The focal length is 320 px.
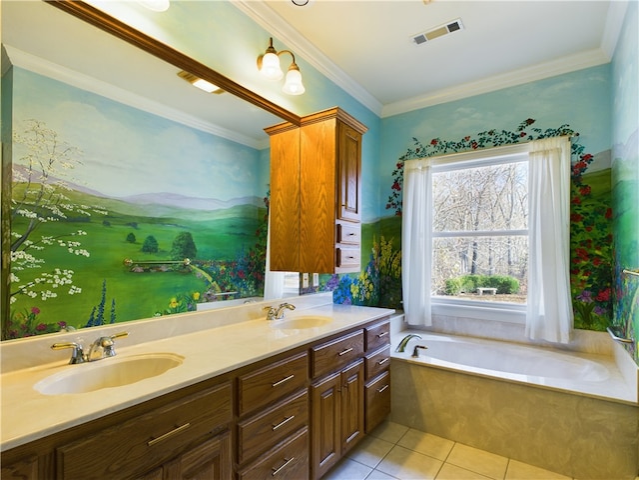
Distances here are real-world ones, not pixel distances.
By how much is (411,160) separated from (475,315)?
1609mm

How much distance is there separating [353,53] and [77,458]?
279 cm

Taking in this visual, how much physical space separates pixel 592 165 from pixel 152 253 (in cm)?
315

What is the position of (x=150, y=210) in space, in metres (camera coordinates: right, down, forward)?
(-0.78, -0.14, 1.46)

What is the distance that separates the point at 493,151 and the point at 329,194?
172 centimetres

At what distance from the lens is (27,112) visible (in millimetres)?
1111

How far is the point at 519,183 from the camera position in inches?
112

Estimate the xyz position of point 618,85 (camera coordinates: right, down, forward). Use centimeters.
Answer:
(208, -107, 221)

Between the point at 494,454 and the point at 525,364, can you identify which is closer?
the point at 494,454

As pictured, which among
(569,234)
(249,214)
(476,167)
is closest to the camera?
(249,214)

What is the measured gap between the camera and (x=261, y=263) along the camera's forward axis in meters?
2.02

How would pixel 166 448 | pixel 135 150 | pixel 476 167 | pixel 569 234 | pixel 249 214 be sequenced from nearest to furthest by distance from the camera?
pixel 166 448, pixel 135 150, pixel 249 214, pixel 569 234, pixel 476 167

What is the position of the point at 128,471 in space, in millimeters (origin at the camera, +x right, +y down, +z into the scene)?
(-552, 668, 917)

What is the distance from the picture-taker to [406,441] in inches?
87.2

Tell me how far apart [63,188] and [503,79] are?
10.8 ft

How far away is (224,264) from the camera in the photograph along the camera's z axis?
1.78 meters

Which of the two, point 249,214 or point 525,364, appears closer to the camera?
point 249,214

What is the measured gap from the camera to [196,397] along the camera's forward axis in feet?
3.57

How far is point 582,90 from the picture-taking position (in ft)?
8.35

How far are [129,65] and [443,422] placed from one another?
2837 millimetres

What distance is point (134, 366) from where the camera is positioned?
1254 millimetres

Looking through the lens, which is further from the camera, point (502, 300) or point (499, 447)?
point (502, 300)

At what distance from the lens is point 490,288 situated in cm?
292
